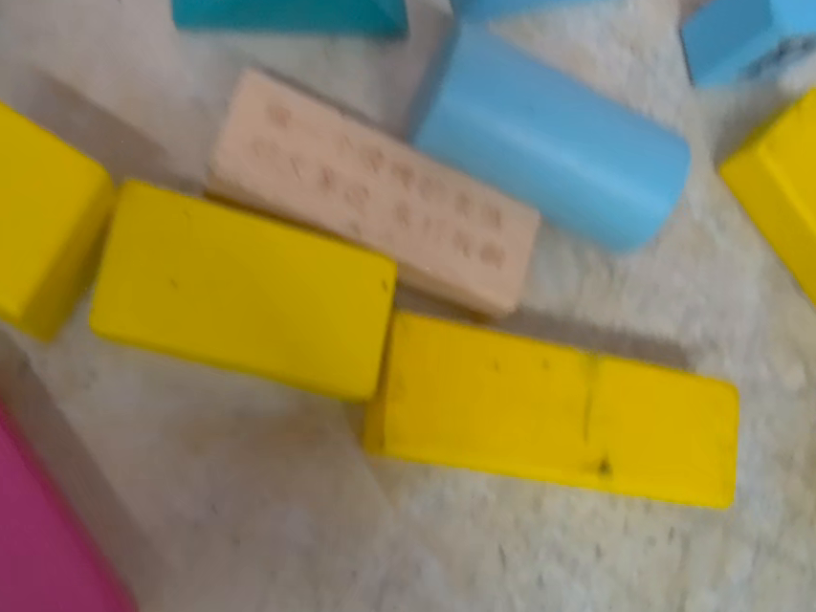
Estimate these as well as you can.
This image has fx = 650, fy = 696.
I'm trying to figure out if the yellow block near (810, 189) or the printed wooden block near (307, 165) is closer to the camera. Which? Reply in plain English. -> In the depth comparison of the yellow block near (810, 189) and the printed wooden block near (307, 165), the closer one is the printed wooden block.
Longest visible extent of the printed wooden block near (307, 165)? Reply in plain English. -> The longest visible dimension of the printed wooden block near (307, 165) is 7.4 cm.
Quick check: width of the printed wooden block near (307, 165)? Reply in plain English. -> To fit around the printed wooden block near (307, 165), the fingers should spread 2.4 cm.
